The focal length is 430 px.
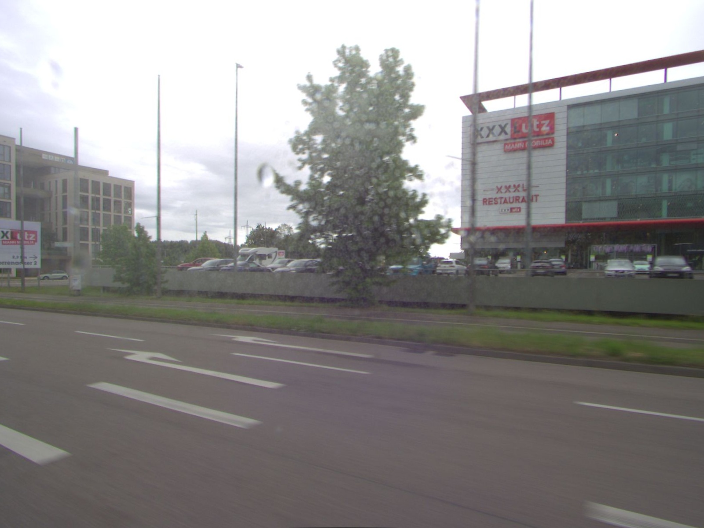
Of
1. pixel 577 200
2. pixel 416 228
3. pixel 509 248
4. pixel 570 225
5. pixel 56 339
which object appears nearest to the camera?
pixel 56 339

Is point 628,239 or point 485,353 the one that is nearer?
point 485,353

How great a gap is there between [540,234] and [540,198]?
5.39 metres

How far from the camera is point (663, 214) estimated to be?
6006cm

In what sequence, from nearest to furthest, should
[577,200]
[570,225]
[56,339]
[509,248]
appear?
[56,339] < [570,225] < [577,200] < [509,248]

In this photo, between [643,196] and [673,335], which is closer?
[673,335]

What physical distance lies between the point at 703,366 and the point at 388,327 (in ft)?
19.3

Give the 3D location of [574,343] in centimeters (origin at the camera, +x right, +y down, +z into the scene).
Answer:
(436, 150, 857)

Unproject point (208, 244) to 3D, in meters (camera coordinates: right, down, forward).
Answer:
(-21.55, -2.77, 64.24)

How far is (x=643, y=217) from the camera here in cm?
6107

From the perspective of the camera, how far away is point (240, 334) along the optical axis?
36.7 feet

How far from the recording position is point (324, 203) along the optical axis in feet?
51.0

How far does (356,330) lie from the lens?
10630mm

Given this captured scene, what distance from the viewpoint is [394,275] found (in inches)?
859

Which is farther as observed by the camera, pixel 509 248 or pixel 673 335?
pixel 509 248

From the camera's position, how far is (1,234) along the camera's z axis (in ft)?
124

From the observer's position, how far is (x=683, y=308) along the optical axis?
16224 mm

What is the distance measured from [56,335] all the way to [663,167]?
71.5m

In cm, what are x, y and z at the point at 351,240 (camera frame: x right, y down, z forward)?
(-3, -83, 1588)

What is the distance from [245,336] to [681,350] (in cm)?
901

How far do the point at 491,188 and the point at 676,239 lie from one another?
2550 centimetres

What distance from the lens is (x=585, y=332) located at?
35.2ft

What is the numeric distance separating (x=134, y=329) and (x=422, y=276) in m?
13.3
